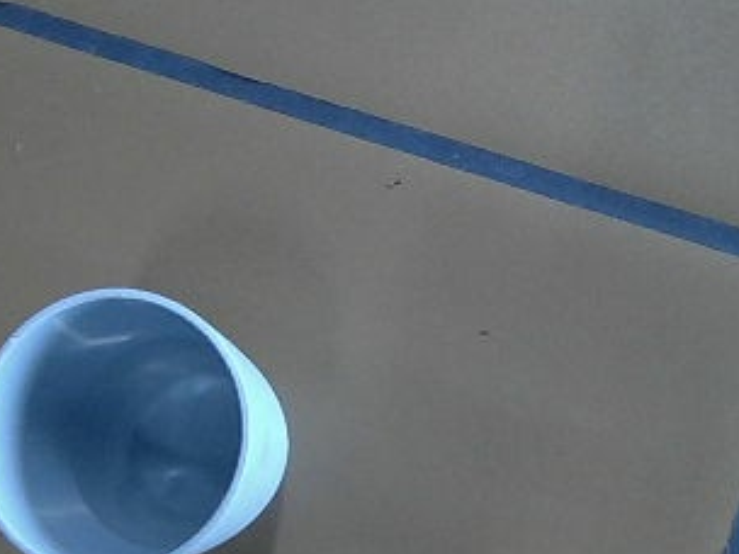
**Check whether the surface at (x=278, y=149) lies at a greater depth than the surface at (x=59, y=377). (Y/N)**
Y

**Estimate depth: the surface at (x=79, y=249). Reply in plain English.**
In this image, the depth of the surface at (x=79, y=249) is roughly 429 millimeters.

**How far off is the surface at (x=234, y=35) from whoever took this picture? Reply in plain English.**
From where the picture was taken, the surface at (x=234, y=35) is about 437 millimeters away.

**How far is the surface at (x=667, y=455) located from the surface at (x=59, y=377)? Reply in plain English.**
Measured point to point, the surface at (x=667, y=455) and the surface at (x=59, y=377) are 205 millimeters apart.

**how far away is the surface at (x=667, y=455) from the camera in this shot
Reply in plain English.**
Relative to the camera, the surface at (x=667, y=455) sits at a depth of 385 millimeters.

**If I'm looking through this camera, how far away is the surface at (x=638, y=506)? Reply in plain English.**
From the lens, the surface at (x=638, y=506) is about 383 millimeters away.

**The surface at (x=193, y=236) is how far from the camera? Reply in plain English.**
In camera coordinates, the surface at (x=193, y=236) has a depth of 424 millimeters.

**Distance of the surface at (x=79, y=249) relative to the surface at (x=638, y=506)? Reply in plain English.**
Going straight from the surface at (x=638, y=506) to the surface at (x=79, y=249) covers 226 millimeters.

